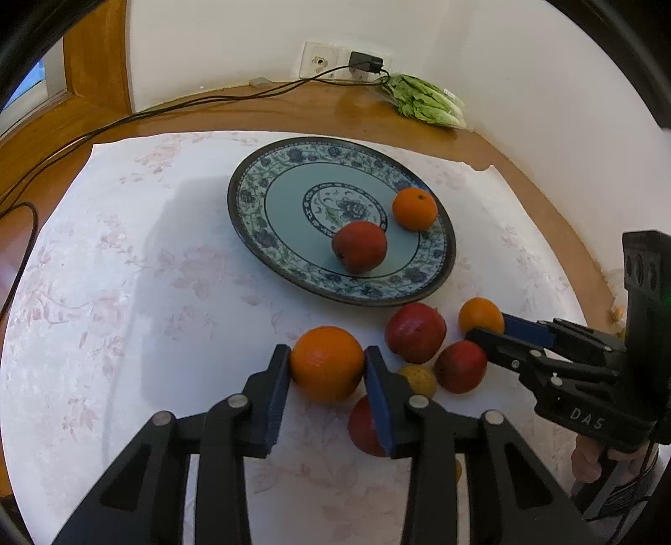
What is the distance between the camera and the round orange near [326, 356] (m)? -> 0.104 m, roughly.
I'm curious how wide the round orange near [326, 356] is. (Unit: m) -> About 0.032 m across.
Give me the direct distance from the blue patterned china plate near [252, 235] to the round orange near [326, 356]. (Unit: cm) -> roughly 8.5 cm
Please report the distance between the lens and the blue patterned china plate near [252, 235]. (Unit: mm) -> Around 146 mm.
